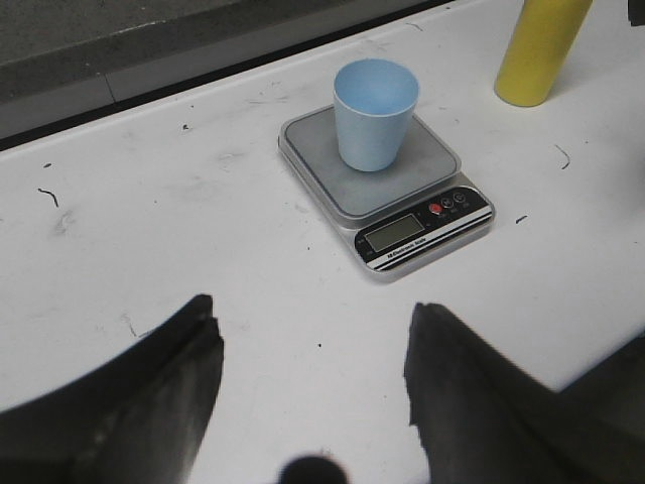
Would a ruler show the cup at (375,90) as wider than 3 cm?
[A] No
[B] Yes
B

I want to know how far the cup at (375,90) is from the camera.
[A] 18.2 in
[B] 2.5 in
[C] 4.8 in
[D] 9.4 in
A

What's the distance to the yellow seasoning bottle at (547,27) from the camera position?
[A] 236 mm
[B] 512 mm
B

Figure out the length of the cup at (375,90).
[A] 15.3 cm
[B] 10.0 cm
B

